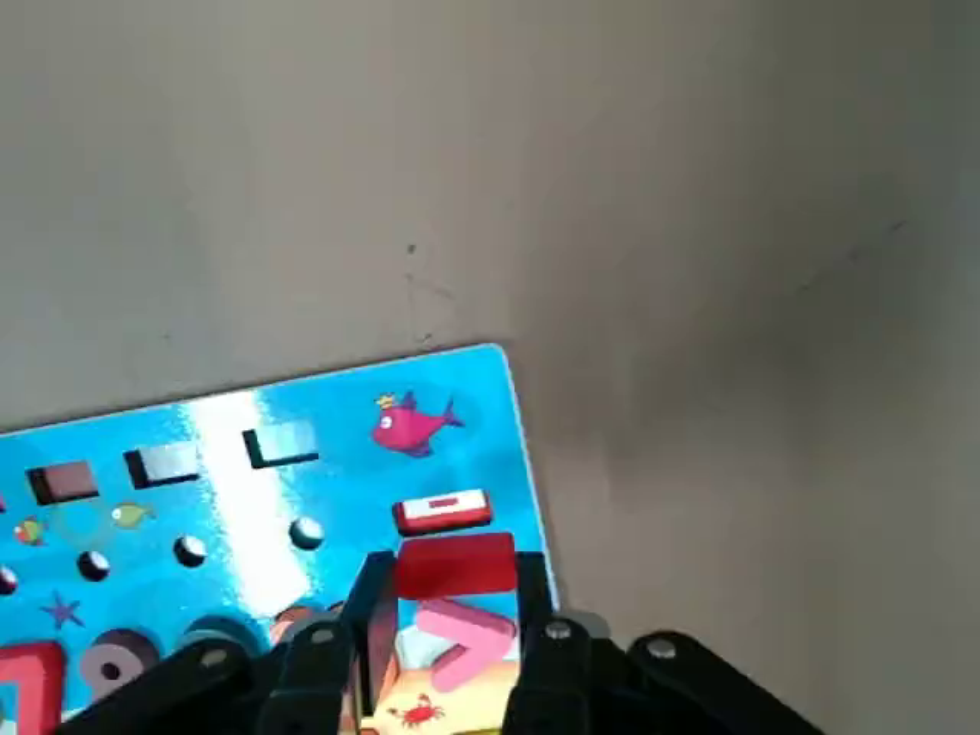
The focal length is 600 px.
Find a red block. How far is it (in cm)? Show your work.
Location: (447, 565)
Edges: (453, 536), (457, 594)
Apparent size = sqrt((457 - 453)**2 + (594 - 536)**2) = 58 px
Physical size ~ 1.5 cm
Depth = focal length * physical size / apparent size = 600 * 1.5 / 58 = 15.5 cm
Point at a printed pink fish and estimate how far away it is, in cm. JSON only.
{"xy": [403, 429], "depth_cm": 19.8}
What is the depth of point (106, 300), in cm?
20.2
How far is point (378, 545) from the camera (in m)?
0.208
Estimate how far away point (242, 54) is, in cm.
18.1
